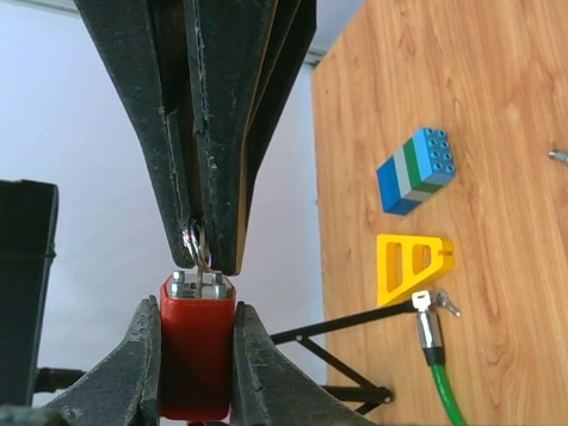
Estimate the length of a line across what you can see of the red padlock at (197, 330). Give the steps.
Real size ≈ 3.5 cm
Opposite edges: (196, 420), (198, 272)
Size in the image = sqrt((198 - 196)^2 + (420 - 272)^2) = 148 px
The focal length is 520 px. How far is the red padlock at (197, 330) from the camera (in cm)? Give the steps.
Depth = focal length * real size / size in the image = 520 * 3.5 / 148 = 12.3 cm
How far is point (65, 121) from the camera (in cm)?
84.8
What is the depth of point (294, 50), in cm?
14.0
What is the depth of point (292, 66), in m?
0.141
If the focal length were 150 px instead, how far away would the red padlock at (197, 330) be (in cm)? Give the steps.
Depth = focal length * real size / size in the image = 150 * 3.5 / 148 = 3.5 cm
